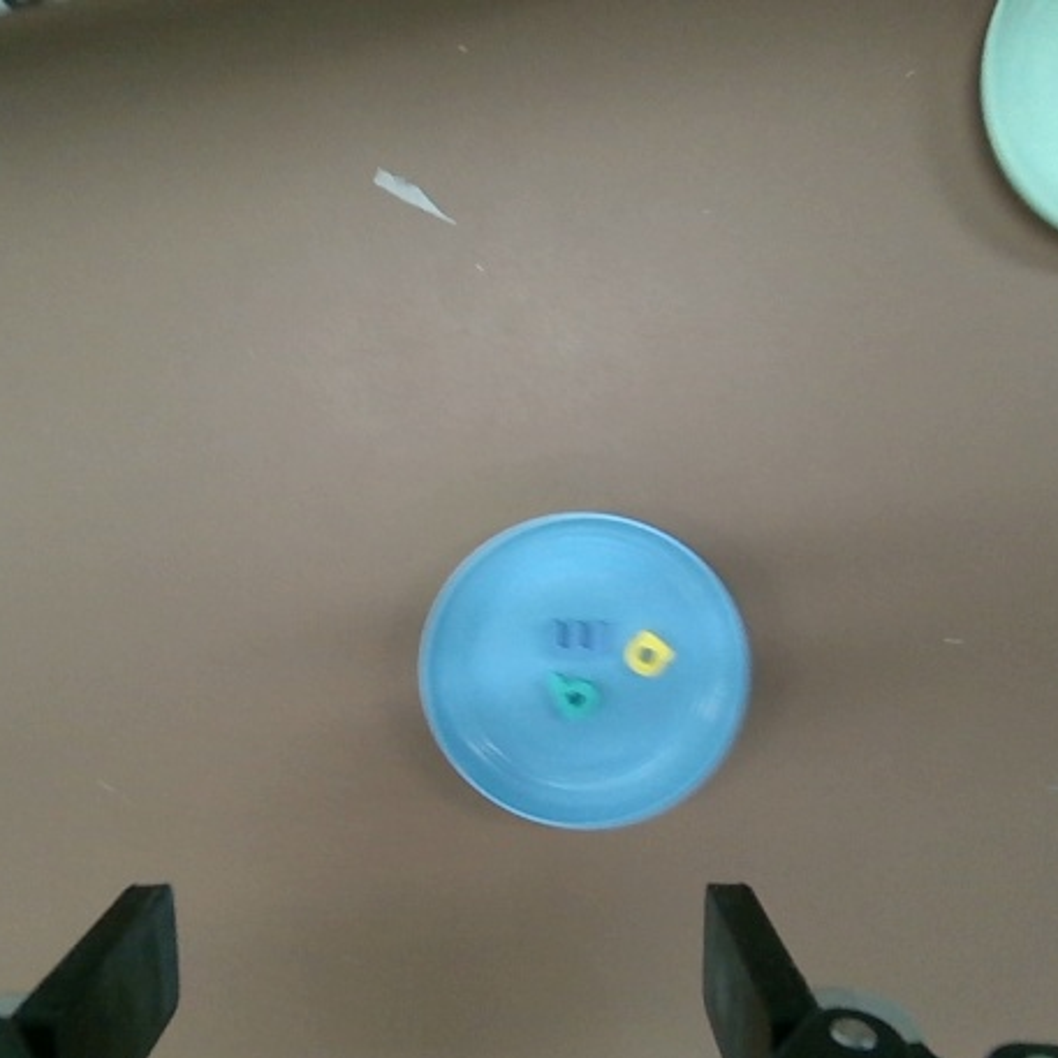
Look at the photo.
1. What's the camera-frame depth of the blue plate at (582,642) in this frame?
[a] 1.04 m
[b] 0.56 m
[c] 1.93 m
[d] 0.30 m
b
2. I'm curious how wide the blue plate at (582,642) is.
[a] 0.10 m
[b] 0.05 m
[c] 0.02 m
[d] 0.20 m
d
